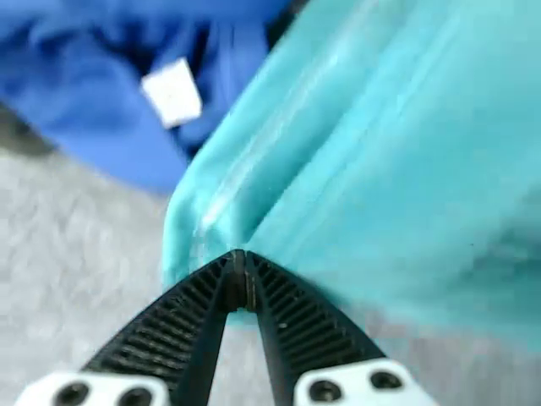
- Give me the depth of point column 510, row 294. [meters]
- Around 0.120 m.
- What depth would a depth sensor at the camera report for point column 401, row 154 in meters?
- Around 0.113 m.
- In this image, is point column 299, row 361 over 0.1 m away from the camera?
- Nope.
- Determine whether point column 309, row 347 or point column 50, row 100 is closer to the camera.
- Point column 309, row 347.
